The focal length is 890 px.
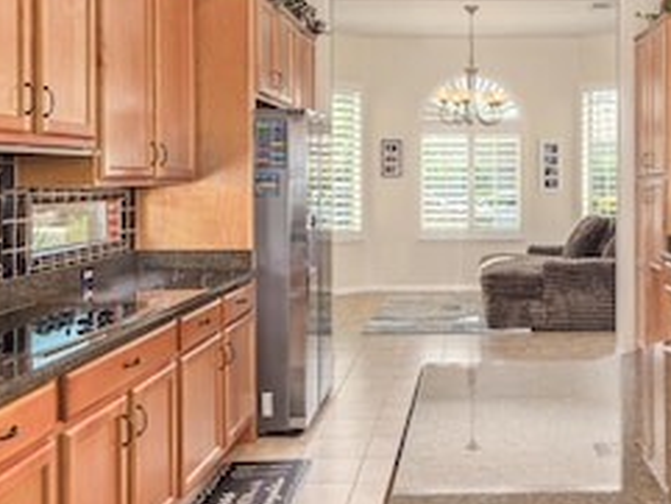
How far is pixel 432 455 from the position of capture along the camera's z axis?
1451 millimetres

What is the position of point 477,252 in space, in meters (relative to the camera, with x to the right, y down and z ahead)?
(1.63, -0.01, 10.08)

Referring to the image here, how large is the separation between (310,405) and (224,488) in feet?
3.18

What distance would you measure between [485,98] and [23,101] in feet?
23.1

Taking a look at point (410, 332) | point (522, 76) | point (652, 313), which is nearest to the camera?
point (652, 313)

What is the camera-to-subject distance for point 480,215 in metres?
10.1

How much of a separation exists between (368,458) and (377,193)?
5.99 meters

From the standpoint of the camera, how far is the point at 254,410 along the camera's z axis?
4713mm

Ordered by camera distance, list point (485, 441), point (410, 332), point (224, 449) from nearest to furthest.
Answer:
point (485, 441) < point (224, 449) < point (410, 332)

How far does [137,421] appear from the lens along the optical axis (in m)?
3.14

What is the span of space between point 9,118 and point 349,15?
21.0 ft

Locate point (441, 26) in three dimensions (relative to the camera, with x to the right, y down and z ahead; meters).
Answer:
(1.12, -2.37, 9.16)

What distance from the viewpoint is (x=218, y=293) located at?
3.94 m

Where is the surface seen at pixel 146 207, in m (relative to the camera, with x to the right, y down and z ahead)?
(-0.88, -0.23, 4.50)

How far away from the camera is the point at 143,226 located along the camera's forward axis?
4.50 m

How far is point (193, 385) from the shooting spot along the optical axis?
3.75 m

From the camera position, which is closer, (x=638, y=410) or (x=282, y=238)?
(x=638, y=410)

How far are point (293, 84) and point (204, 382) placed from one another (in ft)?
6.30

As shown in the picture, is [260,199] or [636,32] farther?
[636,32]

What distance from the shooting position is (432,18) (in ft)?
28.3

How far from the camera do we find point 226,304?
415 cm

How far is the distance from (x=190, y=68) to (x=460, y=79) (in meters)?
6.06

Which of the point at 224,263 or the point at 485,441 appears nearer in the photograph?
the point at 485,441
